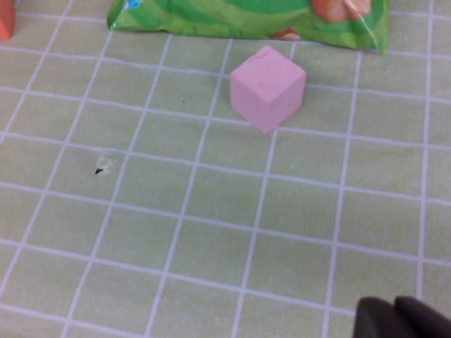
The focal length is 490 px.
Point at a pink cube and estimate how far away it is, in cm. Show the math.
Location: (267, 82)
Endpoints: (240, 115), (293, 62)
Apparent size = √((293 - 240)² + (115 - 62)²) = 75 px
Real size ≈ 5.1 cm
Distance = focal length · real size / apparent size = 490 · 5.1 / 75 = 33.3 cm
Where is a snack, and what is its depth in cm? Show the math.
Location: (343, 23)
Endpoints: (109, 26), (387, 26)
Apparent size = 387 - 109 = 278 px
Real size ≈ 20.1 cm
Distance = focal length · real size / apparent size = 490 · 20.1 / 278 = 35.4 cm
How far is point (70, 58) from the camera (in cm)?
39.1
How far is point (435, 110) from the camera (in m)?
0.338
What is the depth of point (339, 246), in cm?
29.9
